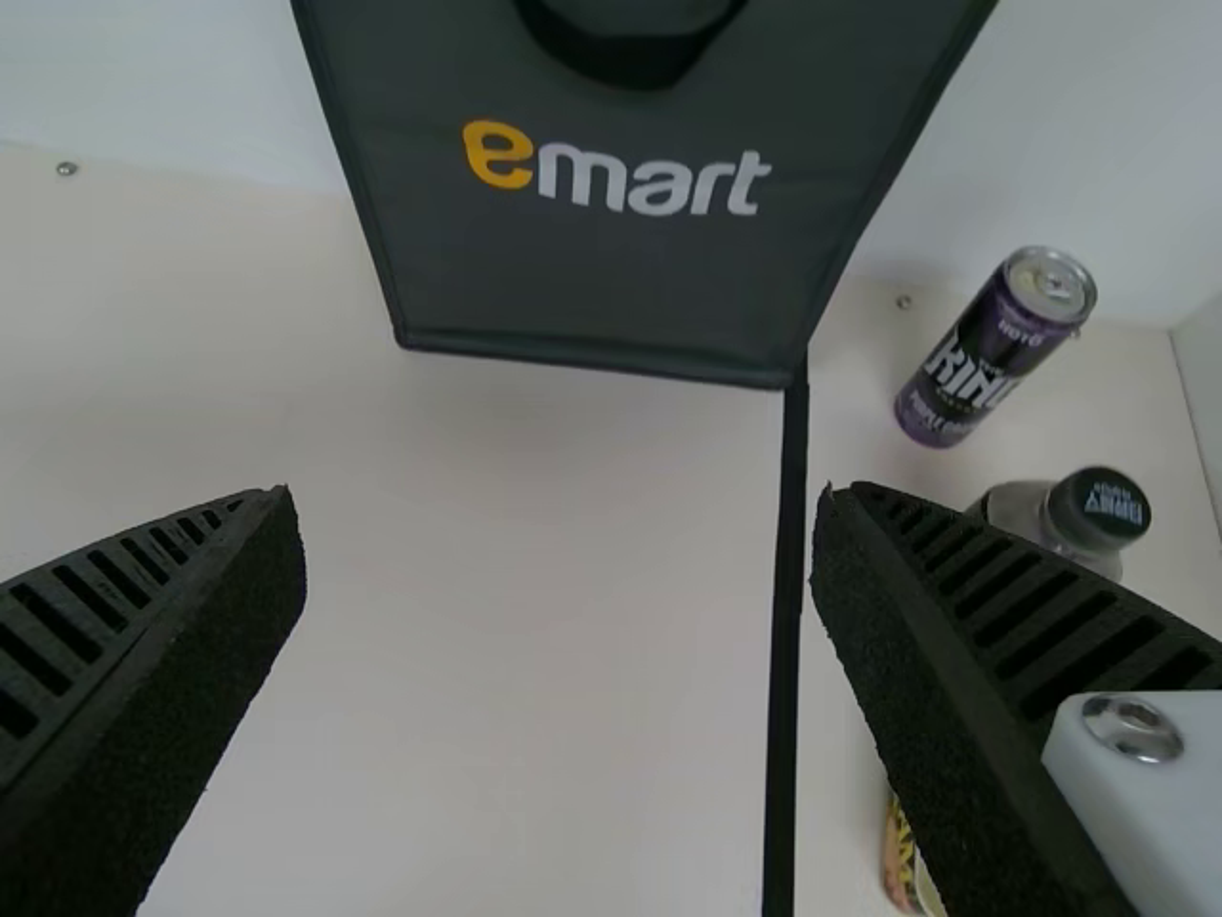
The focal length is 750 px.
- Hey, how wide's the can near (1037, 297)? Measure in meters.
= 0.053
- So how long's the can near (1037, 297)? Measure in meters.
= 0.154
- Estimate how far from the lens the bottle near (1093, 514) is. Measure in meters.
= 0.343
